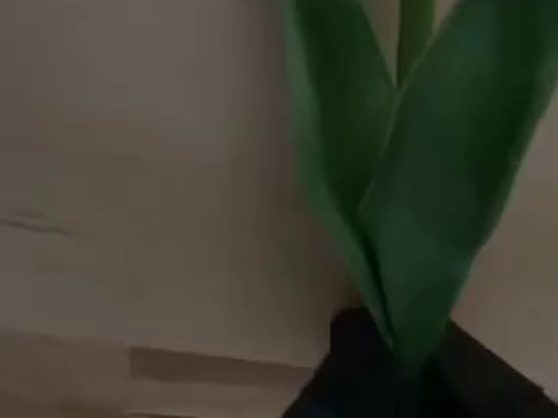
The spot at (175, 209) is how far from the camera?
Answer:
10.3 centimeters from the camera.
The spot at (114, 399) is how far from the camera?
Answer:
11.4 centimeters from the camera.
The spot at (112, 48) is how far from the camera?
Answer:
9.7 centimeters from the camera.
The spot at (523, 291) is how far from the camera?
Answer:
10.3 centimeters from the camera.
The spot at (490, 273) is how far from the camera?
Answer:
10.3 centimeters from the camera.
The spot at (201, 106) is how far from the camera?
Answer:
9.9 centimeters from the camera.
